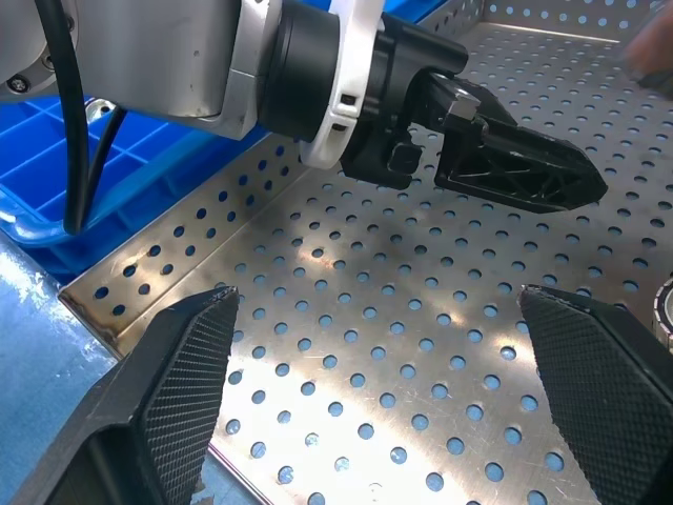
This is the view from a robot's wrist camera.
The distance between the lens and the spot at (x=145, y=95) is 0.136 m.
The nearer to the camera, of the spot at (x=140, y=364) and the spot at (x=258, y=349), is the spot at (x=140, y=364).
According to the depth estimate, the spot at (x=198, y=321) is 0.076 m from the camera.
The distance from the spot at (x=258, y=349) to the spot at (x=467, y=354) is 0.098 m.
